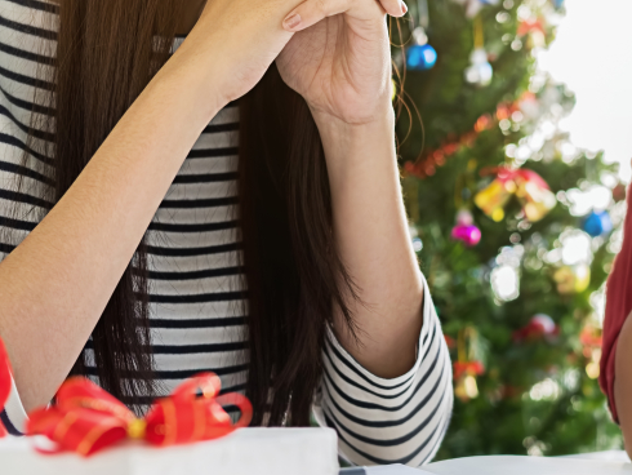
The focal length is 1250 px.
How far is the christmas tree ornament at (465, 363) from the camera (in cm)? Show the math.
Endpoints: (464, 326), (474, 398)
Physical size ~ 16.1 cm
Size in pixels = sqrt((474 - 464)**2 + (398 - 326)**2) = 73 px
Distance from the camera = focal length * physical size / size in pixels = 1250 * 16.1 / 73 = 275.7 cm
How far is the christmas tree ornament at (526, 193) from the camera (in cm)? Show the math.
Endpoints: (474, 198), (556, 198)
Physical size ~ 18.3 cm
Size in pixels = 556 - 474 = 82 px
Distance from the camera = focal length * physical size / size in pixels = 1250 * 18.3 / 82 = 279.0 cm
